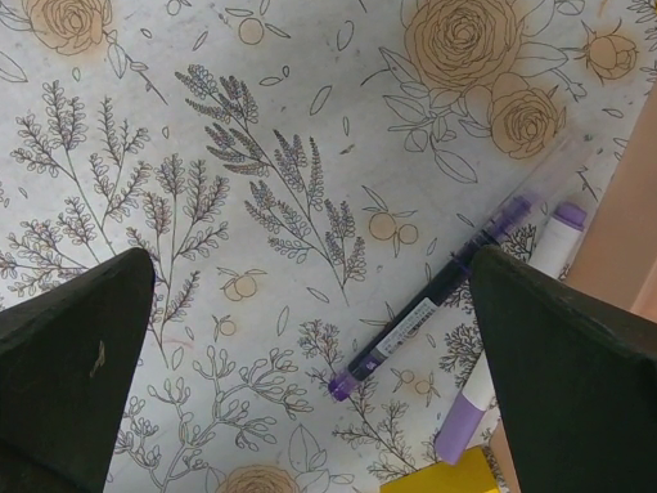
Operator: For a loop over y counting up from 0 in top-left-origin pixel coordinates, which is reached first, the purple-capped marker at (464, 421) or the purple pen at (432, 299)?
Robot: the purple pen
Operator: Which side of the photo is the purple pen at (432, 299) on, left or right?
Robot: right
